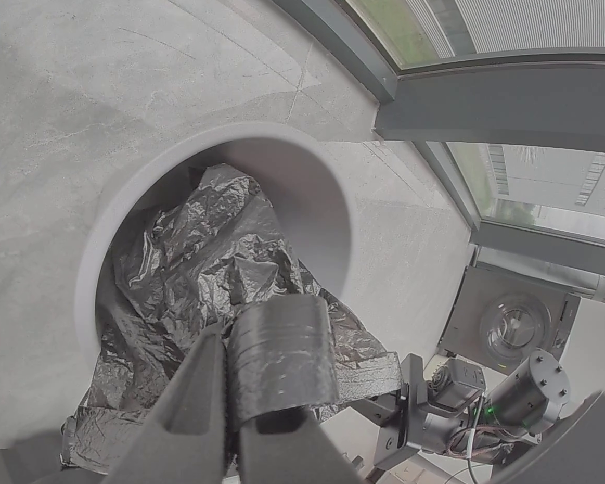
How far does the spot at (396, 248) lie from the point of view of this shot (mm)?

865 millimetres

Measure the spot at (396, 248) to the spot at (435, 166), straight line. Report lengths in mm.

314 millimetres

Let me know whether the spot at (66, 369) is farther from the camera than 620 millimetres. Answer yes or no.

No

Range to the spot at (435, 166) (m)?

0.893 metres

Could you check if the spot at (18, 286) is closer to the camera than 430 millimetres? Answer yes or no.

Yes

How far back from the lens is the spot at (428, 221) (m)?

1.011 metres

